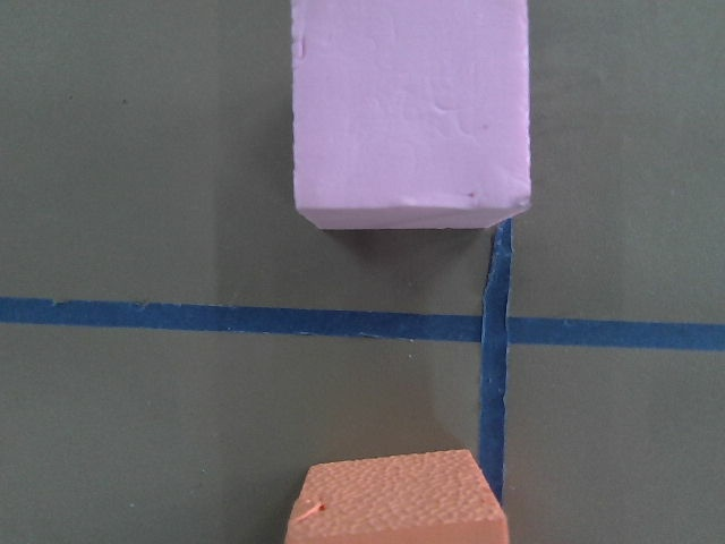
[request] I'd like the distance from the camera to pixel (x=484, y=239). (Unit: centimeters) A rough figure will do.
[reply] 20
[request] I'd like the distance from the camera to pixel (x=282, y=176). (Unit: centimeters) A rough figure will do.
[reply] 20
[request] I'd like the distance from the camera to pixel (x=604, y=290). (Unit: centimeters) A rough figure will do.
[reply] 20
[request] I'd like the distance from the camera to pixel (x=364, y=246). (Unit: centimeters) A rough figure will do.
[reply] 20
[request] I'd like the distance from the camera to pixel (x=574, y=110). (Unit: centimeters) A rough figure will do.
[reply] 20
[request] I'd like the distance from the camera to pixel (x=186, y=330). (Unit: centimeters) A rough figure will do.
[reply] 20
